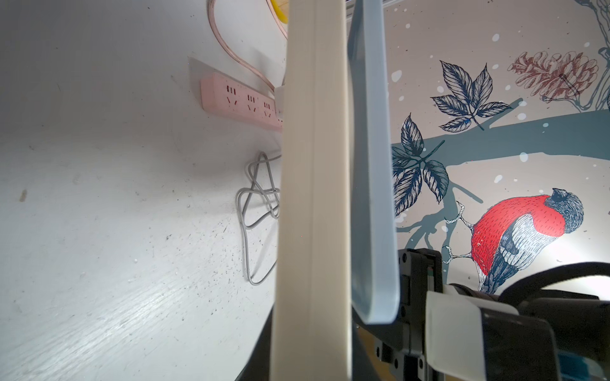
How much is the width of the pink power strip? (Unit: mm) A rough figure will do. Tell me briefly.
Looks like 51 millimetres.
